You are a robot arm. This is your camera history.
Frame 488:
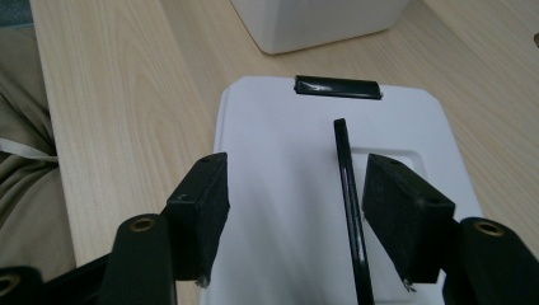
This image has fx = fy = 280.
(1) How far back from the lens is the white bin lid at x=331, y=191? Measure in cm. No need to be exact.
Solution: Estimated at 18 cm.
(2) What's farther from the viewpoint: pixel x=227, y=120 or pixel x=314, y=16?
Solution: Pixel x=314, y=16, by depth.
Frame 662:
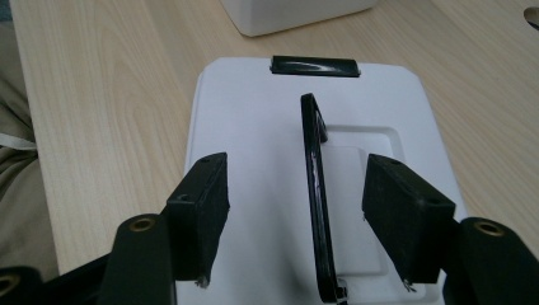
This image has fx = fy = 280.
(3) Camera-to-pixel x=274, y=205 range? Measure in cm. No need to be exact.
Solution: It's 17 cm away.
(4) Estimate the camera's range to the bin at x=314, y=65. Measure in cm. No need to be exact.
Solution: Close to 21 cm.
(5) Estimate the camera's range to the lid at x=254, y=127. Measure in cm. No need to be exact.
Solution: Its depth is about 19 cm.
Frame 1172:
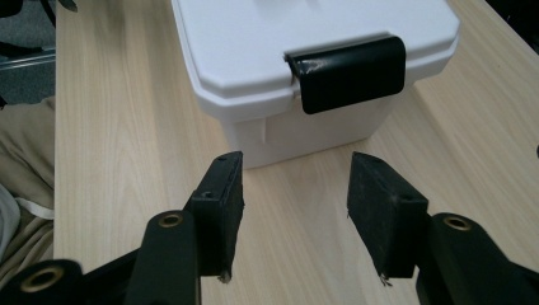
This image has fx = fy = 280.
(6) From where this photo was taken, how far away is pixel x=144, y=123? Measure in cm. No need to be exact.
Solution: I'd estimate 30 cm.
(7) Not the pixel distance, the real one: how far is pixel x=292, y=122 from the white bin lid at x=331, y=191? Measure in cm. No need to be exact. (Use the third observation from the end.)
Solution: About 6 cm, straight-line.
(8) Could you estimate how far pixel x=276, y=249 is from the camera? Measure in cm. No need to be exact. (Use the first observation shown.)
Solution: 16 cm from the camera.
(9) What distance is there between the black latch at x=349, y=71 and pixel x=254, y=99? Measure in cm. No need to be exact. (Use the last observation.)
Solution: Approximately 6 cm.
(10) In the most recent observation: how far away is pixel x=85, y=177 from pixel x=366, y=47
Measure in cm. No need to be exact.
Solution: About 28 cm, straight-line.
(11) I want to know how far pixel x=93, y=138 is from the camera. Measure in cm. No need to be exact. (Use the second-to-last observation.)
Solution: That's 20 cm.
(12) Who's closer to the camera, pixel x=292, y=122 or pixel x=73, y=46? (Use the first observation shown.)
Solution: Pixel x=292, y=122, I think.
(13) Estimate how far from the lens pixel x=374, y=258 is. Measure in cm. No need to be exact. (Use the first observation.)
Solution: I'd estimate 16 cm.
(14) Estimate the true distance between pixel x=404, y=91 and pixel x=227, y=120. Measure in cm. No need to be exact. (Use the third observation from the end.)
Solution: I get 15 cm.
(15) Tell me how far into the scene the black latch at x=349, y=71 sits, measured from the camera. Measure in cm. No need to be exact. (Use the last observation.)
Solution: The depth is 16 cm.
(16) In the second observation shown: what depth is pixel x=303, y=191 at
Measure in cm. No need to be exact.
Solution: Around 17 cm.
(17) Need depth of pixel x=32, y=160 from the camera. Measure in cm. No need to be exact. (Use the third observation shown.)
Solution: Roughly 37 cm from the viewpoint.
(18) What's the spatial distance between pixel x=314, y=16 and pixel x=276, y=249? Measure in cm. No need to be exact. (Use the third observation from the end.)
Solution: About 19 cm.
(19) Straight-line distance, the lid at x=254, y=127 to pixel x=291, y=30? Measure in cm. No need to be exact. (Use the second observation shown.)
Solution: It's about 13 cm.
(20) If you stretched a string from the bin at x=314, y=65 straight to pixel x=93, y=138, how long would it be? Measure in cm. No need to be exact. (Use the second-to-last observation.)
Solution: Estimated: 17 cm.
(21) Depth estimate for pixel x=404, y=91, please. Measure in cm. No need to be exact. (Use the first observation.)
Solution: Looks like 22 cm.
